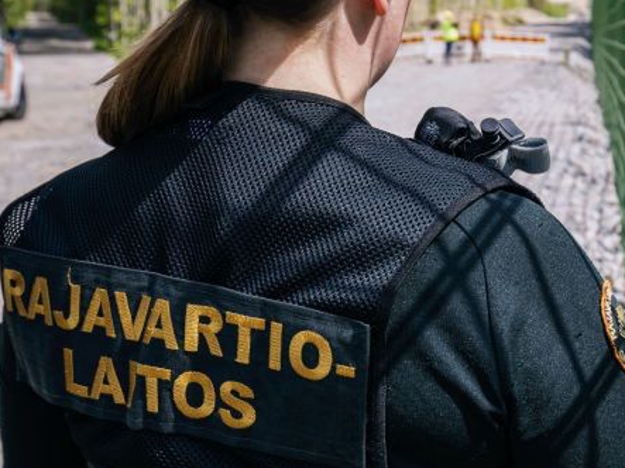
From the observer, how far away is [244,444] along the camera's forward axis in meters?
1.51

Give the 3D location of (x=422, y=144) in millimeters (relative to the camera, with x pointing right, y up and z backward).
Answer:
(135, 110, -1520)

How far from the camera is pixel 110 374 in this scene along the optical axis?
5.31 ft

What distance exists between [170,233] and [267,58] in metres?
0.25

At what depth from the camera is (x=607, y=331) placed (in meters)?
1.39

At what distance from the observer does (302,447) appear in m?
1.46

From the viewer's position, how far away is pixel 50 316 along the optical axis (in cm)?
168

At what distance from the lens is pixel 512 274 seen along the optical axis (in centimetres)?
135

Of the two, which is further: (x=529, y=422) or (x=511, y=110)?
(x=511, y=110)

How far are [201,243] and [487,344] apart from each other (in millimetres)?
377

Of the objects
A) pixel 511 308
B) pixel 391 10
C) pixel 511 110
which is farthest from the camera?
pixel 511 110

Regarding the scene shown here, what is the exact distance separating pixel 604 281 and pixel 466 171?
21 cm

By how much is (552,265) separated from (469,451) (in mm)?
234

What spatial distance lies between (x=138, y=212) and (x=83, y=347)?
20cm

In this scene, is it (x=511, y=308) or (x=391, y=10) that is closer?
(x=511, y=308)

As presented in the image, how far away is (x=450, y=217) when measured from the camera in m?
1.37

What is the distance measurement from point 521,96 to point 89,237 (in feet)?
69.0

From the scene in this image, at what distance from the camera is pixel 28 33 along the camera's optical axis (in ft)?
204

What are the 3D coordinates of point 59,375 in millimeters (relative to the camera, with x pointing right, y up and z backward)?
(-329, -186, -1693)

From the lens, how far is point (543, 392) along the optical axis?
1.35 m

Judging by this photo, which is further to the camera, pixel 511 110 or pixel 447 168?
pixel 511 110

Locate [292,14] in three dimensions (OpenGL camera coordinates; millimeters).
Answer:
(-24, 270, -1543)

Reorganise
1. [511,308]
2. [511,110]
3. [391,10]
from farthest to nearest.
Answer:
[511,110] > [391,10] > [511,308]
